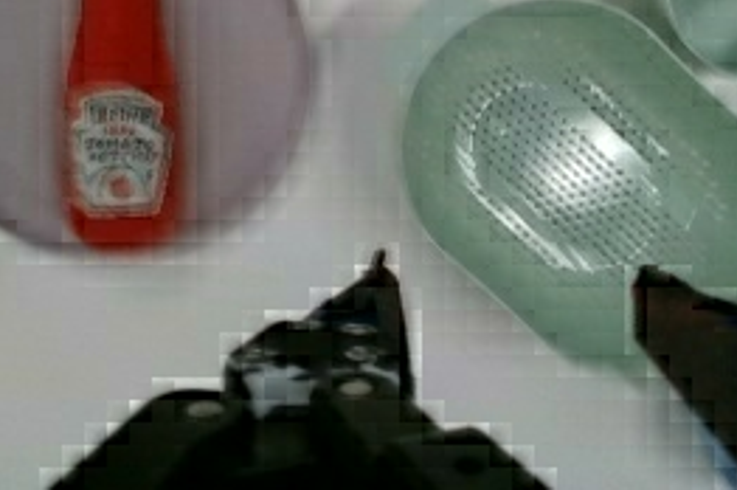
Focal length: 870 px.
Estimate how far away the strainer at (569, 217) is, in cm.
52.0
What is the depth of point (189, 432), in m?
0.099
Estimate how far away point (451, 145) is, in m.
0.529
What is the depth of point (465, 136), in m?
0.529
